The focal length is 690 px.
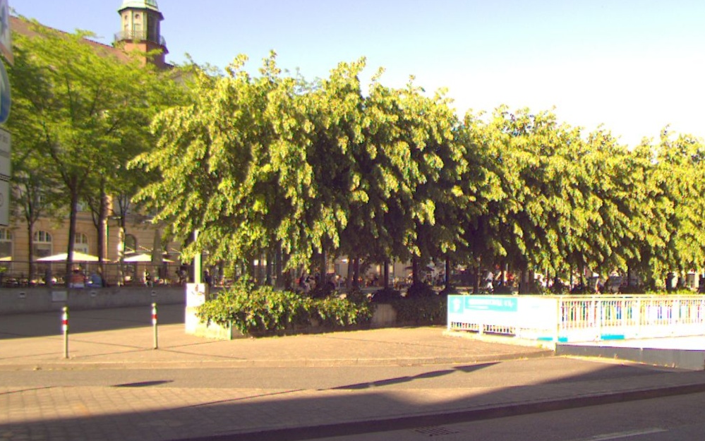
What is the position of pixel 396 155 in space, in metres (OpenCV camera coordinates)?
(1.29, -1.80, 20.24)

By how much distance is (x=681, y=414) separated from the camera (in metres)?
7.69

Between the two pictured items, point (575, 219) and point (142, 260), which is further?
point (142, 260)

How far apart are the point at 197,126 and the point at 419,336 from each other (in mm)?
7308

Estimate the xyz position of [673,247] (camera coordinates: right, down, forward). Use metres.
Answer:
(13.17, 1.03, 27.58)

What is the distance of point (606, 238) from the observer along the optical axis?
88.6 feet

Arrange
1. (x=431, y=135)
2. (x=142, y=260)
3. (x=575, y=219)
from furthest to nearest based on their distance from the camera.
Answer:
(x=142, y=260), (x=575, y=219), (x=431, y=135)

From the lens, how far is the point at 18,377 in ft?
34.7

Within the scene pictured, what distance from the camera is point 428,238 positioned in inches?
921

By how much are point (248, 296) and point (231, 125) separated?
417cm

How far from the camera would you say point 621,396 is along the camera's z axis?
29.3 feet

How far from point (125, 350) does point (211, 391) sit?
5.97 m

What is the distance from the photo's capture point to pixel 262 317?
17.7 m

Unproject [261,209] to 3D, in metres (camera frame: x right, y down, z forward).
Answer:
(-2.34, -0.24, 18.41)

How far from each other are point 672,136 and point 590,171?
5546 millimetres

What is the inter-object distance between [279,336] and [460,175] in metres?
10.3

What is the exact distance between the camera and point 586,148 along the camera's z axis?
25.6m

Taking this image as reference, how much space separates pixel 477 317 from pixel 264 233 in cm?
587

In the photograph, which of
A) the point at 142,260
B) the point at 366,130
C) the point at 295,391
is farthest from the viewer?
the point at 142,260

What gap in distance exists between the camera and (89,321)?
20759mm

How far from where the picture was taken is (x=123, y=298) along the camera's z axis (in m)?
31.0

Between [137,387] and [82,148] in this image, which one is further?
[82,148]

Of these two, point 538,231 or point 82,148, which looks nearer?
point 538,231
